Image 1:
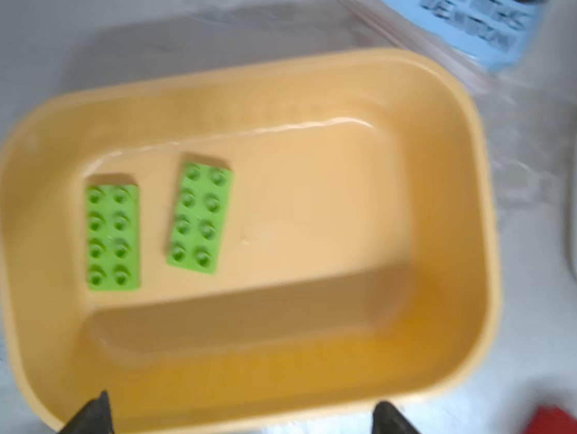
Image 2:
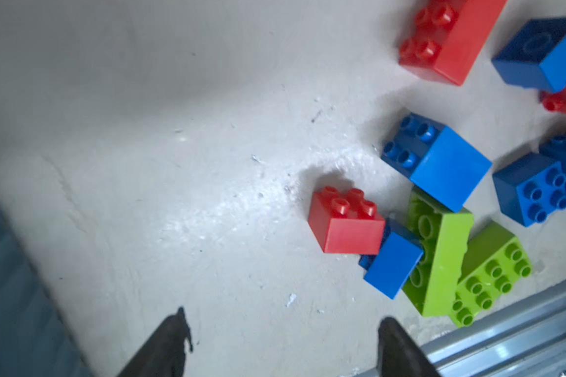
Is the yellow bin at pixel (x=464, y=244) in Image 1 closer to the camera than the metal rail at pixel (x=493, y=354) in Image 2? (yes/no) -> Yes
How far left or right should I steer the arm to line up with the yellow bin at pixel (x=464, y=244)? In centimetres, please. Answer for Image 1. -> Right 12 centimeters
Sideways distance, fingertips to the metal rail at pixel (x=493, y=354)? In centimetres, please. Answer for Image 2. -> Right 17 centimeters
